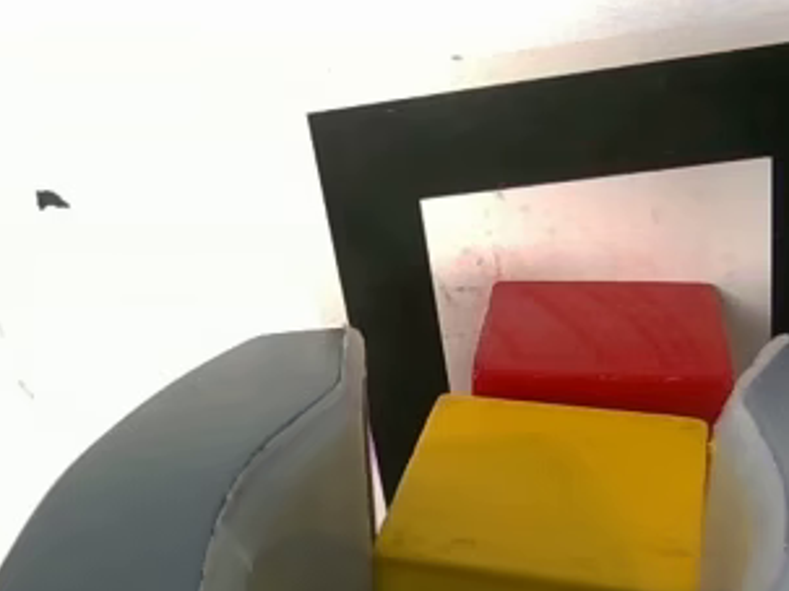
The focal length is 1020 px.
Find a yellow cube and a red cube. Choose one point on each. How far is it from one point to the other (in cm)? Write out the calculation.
Yellow cube: pixel (537, 587), depth: about 12.0 cm
Red cube: pixel (571, 342), depth: about 16.8 cm
Gap in the image plane: about 3.6 cm
Depth gap = 16.8 - 12.0 = 4.8 cm
Distance = sqrt(gap in the image plane^2 + depth gap^2) = sqrt(3.6^2 + 4.8^2) = 6.0 cm
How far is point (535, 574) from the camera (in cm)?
12.0
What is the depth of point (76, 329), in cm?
21.7
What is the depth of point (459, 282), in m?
0.195
